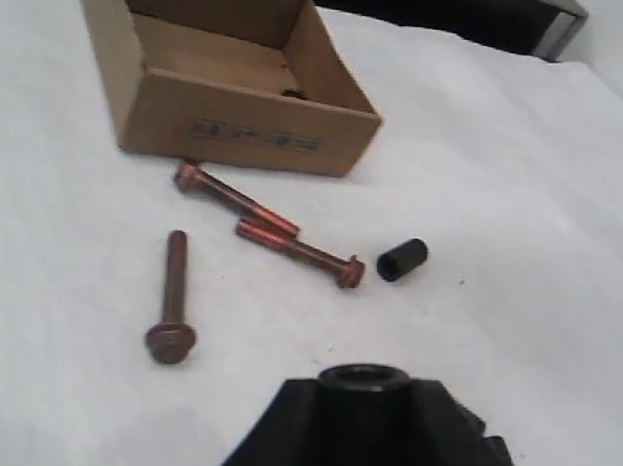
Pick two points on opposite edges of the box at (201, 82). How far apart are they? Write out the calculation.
True span: about 15.6 cm
Edges: (102, 82), (356, 82)
Span in the image = 356 - 102 = 254 px
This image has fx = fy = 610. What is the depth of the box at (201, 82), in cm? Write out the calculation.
Distance = focal length * true span / span in the image = 610 * 15.6 / 254 = 37.5 cm
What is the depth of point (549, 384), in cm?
37.3
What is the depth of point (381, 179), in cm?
44.3
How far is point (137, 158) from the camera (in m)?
0.335
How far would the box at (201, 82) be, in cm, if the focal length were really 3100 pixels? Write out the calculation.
Distance = focal length * true span / span in the image = 3100 * 15.6 / 254 = 190.4 cm
